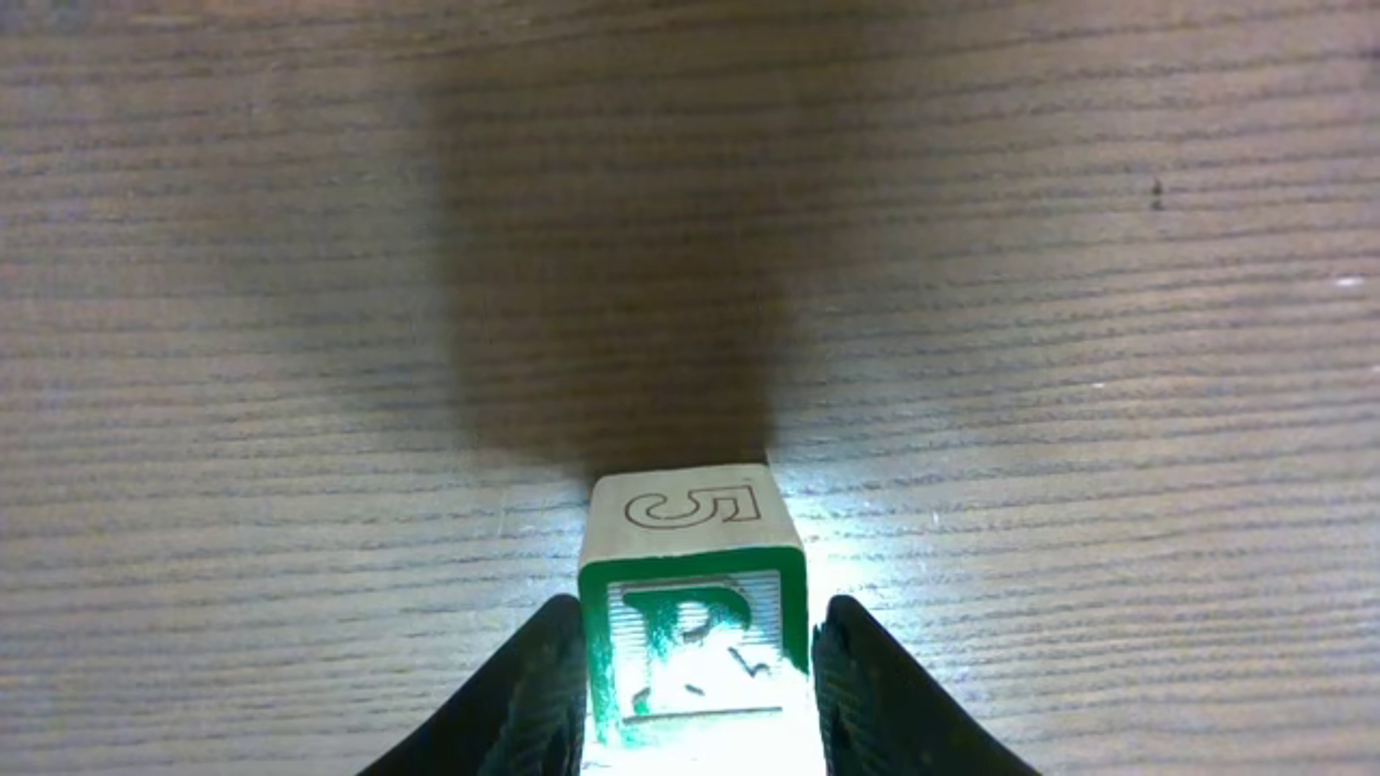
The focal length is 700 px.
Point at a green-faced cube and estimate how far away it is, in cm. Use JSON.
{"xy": [693, 557], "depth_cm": 8.7}
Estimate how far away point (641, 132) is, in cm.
10.5
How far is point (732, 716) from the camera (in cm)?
9.0
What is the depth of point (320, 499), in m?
0.117
